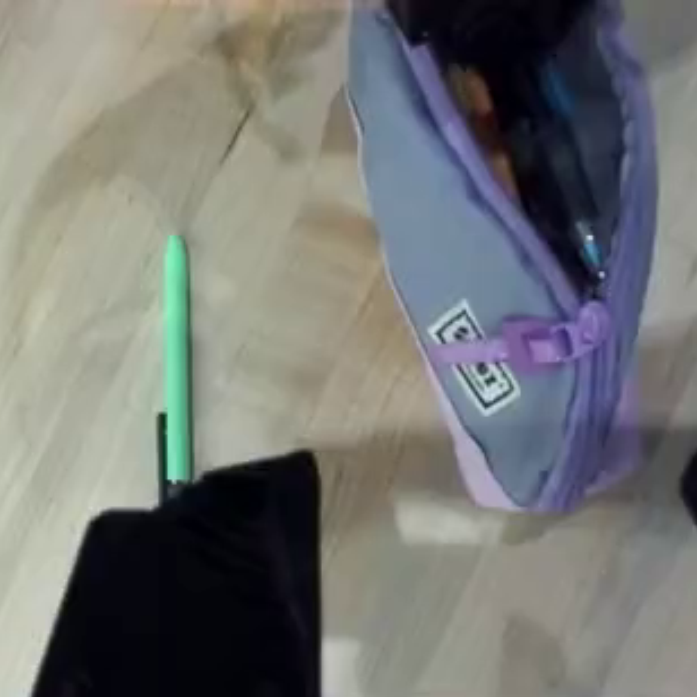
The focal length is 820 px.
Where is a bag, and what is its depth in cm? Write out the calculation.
Location: (514, 238)
Opposite edges: (388, 272), (655, 222)
Apparent span = sqrt((655 - 388)^2 + (272 - 222)^2) = 272 px
Physical span ≈ 9.4 cm
Distance from the camera = focal length * physical span / apparent span = 820 * 9.4 / 272 = 28.3 cm
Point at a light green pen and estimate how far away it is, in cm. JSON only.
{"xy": [177, 263], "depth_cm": 37.7}
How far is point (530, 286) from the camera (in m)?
0.27
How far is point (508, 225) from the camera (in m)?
0.27
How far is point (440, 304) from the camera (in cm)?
29.6
